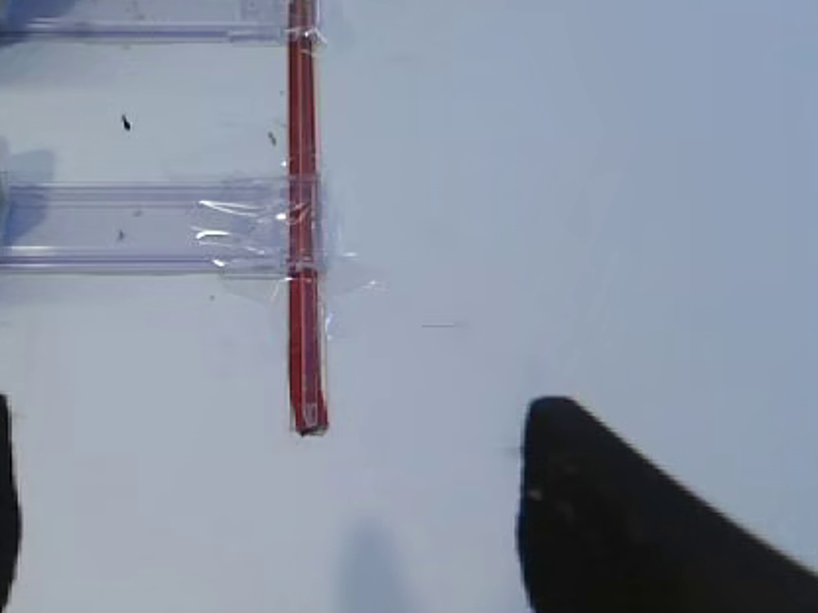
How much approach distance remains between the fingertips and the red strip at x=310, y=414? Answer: Something like 0.159 m.
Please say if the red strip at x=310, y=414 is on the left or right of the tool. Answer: Hmm, right.
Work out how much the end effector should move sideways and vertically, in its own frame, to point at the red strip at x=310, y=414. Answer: Move the gripper 0.014 m right and 0.100 m down.
